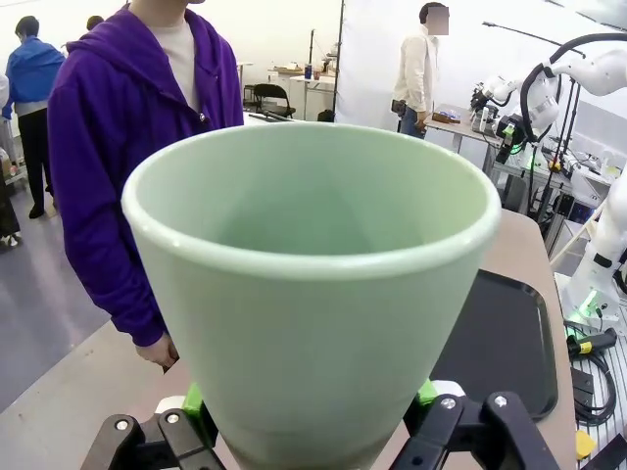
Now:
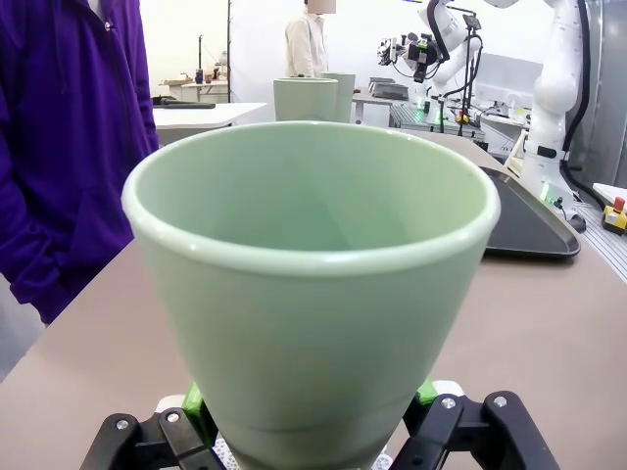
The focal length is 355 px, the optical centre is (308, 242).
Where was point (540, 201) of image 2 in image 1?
[553, 344]
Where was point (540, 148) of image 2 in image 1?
[597, 255]
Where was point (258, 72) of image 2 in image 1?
[365, 78]
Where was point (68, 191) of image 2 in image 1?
hidden
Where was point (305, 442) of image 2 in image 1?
on the gripper
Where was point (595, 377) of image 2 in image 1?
out of view
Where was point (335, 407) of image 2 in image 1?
on the gripper
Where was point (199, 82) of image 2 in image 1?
[307, 77]
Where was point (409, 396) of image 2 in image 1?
on the gripper
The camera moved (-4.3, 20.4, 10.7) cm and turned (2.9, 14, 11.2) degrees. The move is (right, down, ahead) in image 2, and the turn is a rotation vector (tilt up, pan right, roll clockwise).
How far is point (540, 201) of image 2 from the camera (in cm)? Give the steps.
Match in image 1: (553, 344)
Lens distortion: too large to triangulate
Depth ≈ 49.3 cm
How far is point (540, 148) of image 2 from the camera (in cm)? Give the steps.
Match in image 1: (597, 255)
Lens distortion: too large to triangulate
Depth ≈ 78.3 cm
